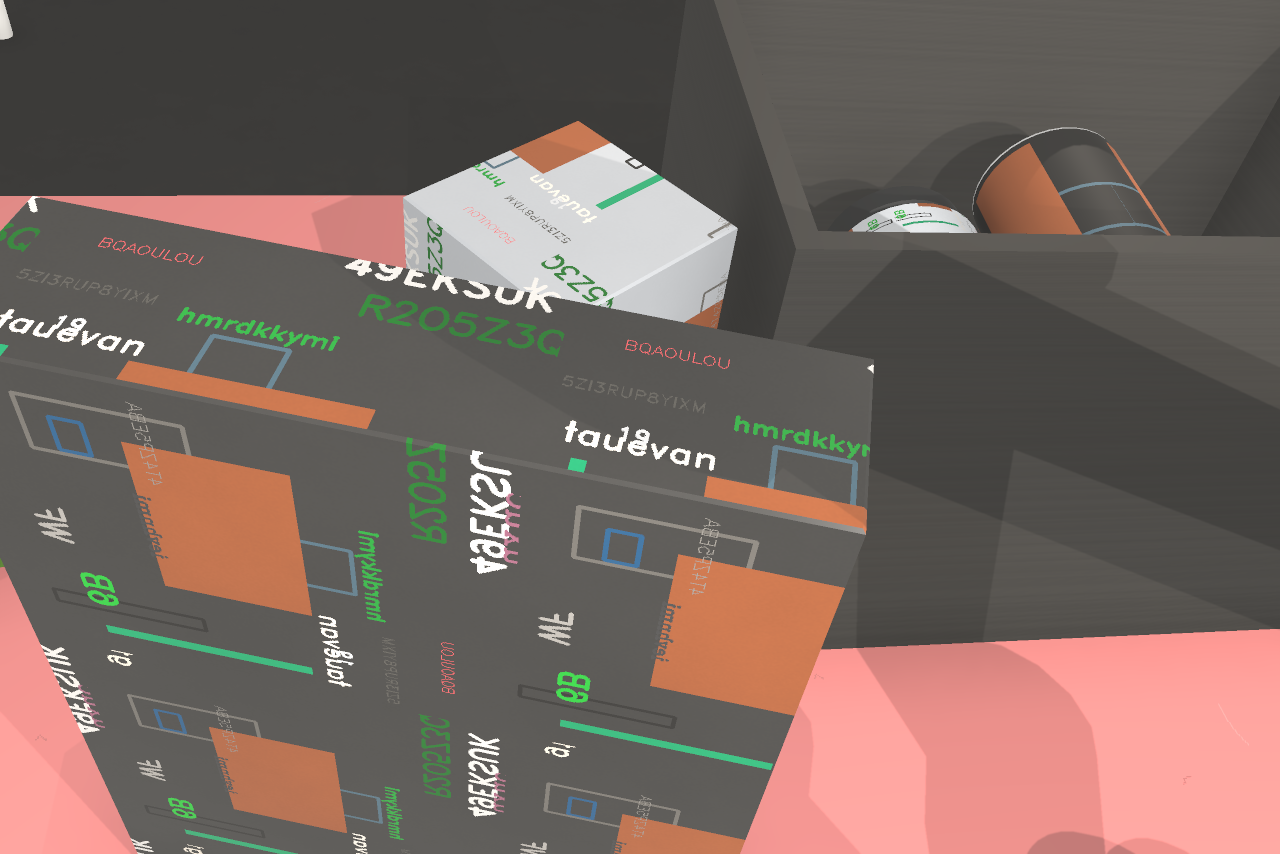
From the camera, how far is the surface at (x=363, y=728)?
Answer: Around 0.322m
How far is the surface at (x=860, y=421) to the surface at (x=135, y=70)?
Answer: Around 1.928m
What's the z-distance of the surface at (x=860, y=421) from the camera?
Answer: Around 0.252m
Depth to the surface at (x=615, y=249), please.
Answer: Around 0.360m
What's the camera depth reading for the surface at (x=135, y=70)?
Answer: Around 1.889m
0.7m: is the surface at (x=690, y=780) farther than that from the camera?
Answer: No
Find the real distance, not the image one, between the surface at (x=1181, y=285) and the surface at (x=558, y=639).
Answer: Around 0.239m
